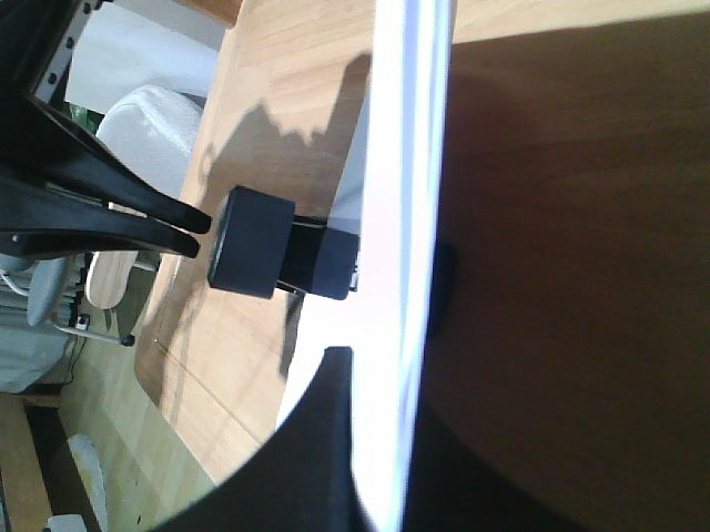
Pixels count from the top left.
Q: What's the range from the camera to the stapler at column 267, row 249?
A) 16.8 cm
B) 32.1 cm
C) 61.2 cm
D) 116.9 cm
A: A
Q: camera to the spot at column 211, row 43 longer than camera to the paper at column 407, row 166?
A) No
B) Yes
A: B
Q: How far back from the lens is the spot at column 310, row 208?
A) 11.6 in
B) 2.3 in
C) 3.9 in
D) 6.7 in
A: A
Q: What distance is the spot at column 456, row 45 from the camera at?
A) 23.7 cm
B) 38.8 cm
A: A
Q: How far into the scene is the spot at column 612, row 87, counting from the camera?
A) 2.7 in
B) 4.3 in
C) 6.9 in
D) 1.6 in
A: C
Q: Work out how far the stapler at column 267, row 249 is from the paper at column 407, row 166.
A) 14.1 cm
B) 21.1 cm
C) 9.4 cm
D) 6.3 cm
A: C
